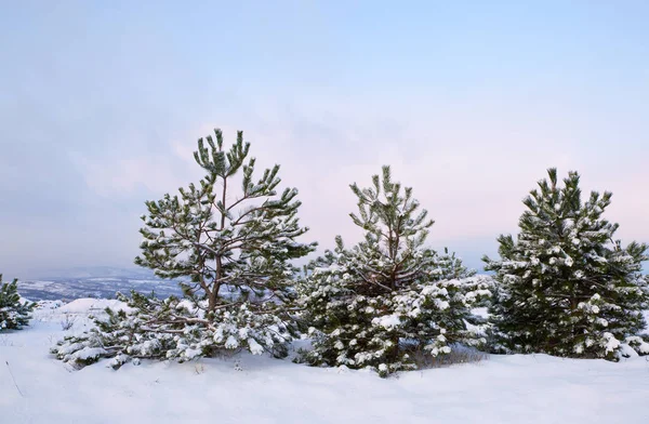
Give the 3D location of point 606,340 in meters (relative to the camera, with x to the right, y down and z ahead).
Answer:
(5.94, 2.70, 7.29)

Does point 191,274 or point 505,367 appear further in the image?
point 191,274

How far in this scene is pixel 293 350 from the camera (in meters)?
9.24

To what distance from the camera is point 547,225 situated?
8.40 m

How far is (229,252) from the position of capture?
841 cm

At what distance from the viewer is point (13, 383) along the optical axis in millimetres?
5242

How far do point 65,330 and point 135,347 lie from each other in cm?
677

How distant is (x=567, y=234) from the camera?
8.21 metres

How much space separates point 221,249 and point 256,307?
1628 mm

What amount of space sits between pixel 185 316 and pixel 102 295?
20.1 meters

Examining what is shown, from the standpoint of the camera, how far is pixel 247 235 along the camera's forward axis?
795 cm

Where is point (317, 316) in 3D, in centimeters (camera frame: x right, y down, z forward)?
(-16, 238, 789)

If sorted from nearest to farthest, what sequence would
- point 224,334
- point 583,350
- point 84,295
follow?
point 224,334, point 583,350, point 84,295

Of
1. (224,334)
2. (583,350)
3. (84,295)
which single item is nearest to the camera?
(224,334)

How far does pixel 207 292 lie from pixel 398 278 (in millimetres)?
4604

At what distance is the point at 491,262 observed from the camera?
9164 millimetres

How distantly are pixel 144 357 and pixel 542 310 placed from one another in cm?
919

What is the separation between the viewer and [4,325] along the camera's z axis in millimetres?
10852

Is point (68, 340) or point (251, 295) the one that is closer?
point (68, 340)

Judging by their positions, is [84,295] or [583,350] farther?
[84,295]

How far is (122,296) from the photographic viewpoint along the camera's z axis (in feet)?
24.6

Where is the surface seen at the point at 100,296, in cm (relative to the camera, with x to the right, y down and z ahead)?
(-1489, 563, 2294)

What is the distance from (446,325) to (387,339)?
148 cm
